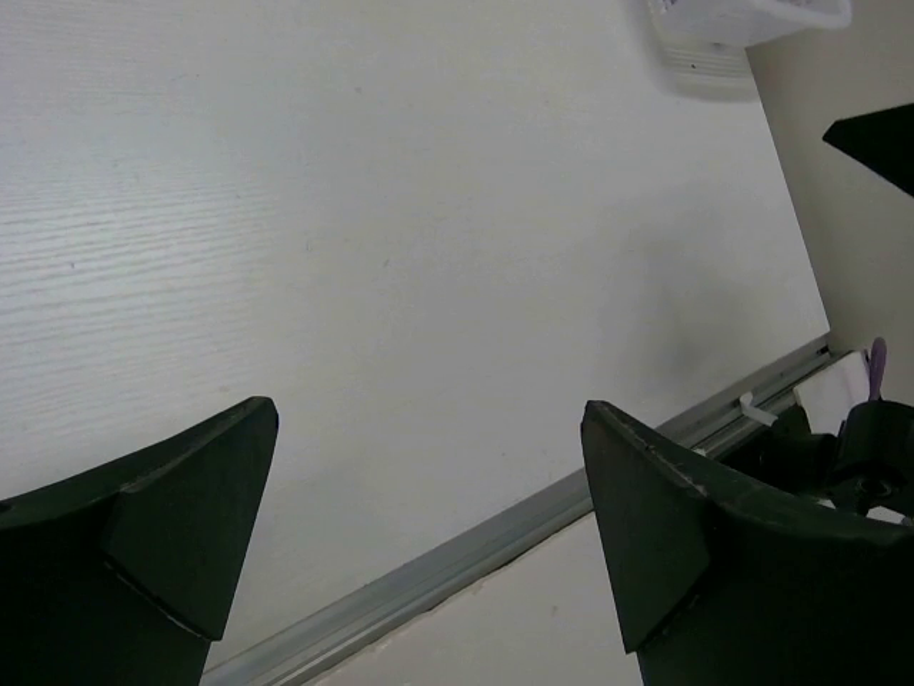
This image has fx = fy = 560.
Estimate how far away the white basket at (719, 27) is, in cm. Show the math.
True size ~ 20.5 cm
Opposite edges: (661, 23), (849, 23)
Size in the image = 849 - 661 = 188 px
Distance = focal length * true size / size in the image = 560 * 20.5 / 188 = 61.1 cm
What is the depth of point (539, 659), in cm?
38.2
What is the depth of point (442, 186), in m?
0.402
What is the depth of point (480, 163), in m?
0.426
